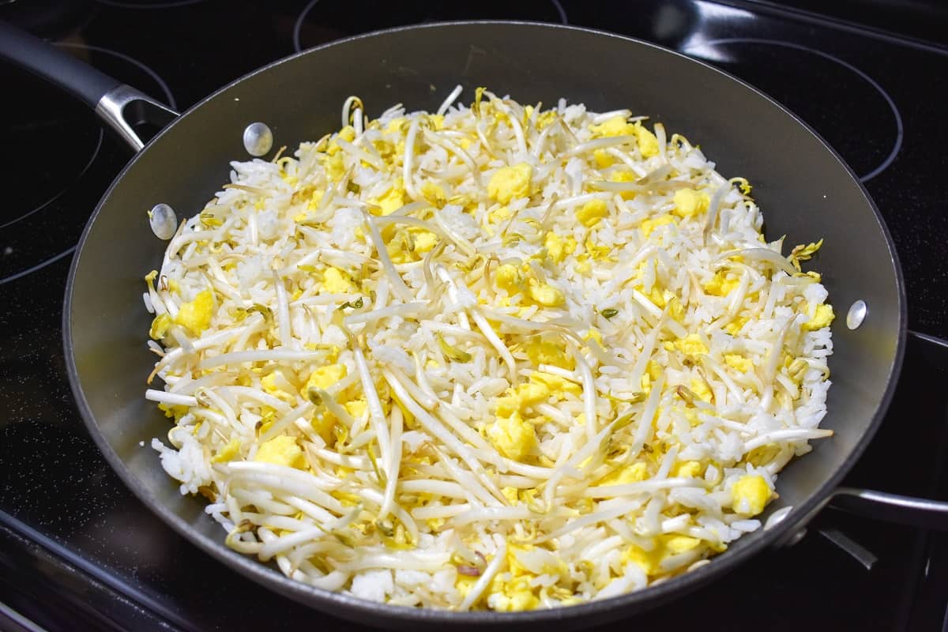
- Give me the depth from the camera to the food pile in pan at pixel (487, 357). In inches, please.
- 16.5 inches.
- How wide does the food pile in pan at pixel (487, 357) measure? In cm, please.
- 24.5 centimeters or so.
